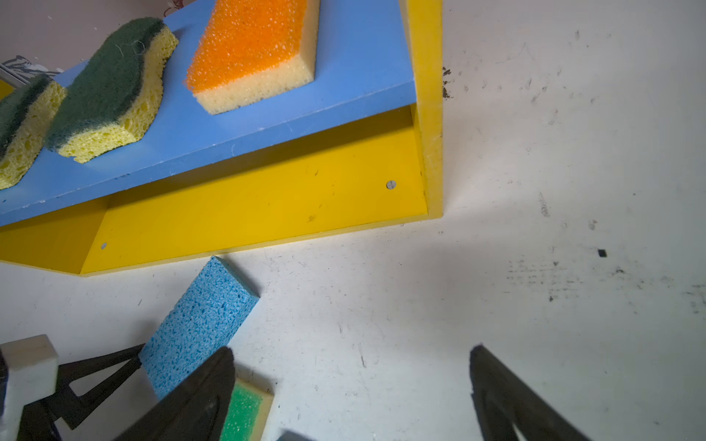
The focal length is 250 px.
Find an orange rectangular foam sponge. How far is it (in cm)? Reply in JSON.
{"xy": [256, 52], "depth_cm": 12.1}
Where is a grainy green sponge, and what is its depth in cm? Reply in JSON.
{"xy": [106, 114], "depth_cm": 15.4}
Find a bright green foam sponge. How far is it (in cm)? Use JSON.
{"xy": [251, 401], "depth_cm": 20.1}
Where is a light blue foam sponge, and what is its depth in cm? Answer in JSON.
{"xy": [209, 313], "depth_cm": 25.1}
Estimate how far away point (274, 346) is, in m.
0.233
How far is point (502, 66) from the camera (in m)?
0.273
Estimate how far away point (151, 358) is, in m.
0.253
